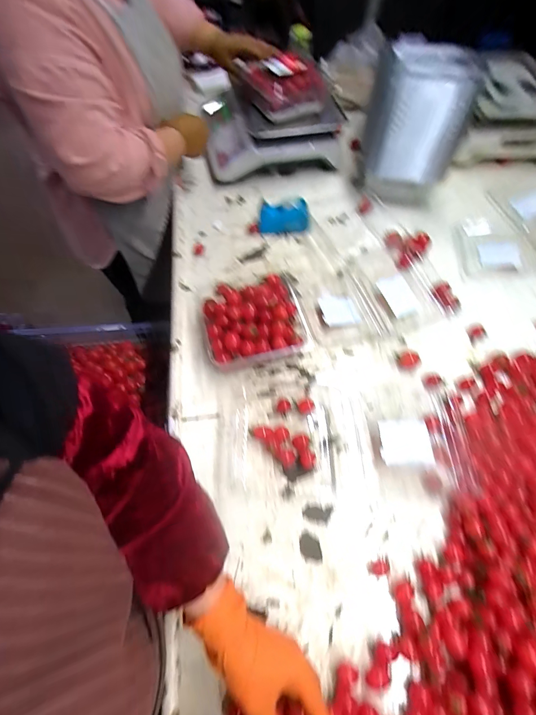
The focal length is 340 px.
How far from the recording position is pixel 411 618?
0.423 metres

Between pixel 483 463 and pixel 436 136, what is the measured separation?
63.3cm

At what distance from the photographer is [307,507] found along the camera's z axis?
0.495 m

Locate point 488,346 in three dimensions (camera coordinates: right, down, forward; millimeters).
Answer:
(398, -20, 620)

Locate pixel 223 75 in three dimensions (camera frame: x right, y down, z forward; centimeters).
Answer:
(-13.1, -82.5, 100.8)

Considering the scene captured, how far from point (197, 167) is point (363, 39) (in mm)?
627

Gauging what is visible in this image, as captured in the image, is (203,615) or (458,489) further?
(458,489)

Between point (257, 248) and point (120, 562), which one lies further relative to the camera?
point (257, 248)

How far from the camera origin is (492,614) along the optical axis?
0.402 metres

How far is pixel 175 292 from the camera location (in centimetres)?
65.7

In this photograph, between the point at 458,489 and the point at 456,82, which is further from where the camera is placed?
the point at 456,82

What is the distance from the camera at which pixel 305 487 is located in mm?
506

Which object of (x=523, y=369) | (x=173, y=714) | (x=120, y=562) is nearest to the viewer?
(x=120, y=562)

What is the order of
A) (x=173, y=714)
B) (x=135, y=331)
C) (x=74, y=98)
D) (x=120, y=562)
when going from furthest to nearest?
(x=135, y=331) → (x=74, y=98) → (x=173, y=714) → (x=120, y=562)

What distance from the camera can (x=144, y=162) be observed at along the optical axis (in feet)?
2.044

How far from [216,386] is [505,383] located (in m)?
0.488

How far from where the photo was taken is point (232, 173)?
0.797 metres

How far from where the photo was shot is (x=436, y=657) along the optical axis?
15.46 inches

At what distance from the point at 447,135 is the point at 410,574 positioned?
0.788 metres

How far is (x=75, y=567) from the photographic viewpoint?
0.211 meters

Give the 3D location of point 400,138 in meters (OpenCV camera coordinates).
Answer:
(0.269, -0.445, 0.700)

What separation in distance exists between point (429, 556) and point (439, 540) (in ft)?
0.084

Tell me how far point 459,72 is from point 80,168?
27.06 inches
